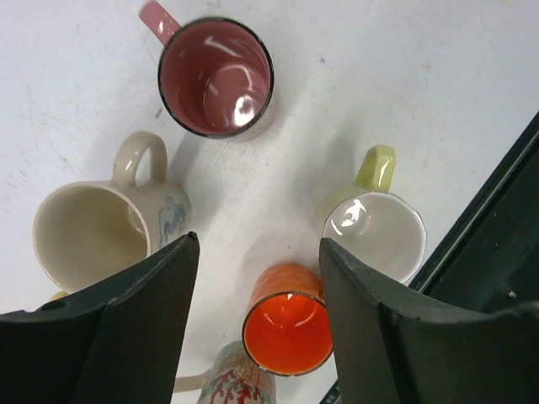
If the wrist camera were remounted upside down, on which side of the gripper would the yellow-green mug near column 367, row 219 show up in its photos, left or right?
Left

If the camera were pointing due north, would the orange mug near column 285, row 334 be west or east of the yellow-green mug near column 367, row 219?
West

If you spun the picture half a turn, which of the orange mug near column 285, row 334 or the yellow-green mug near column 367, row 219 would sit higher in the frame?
The orange mug

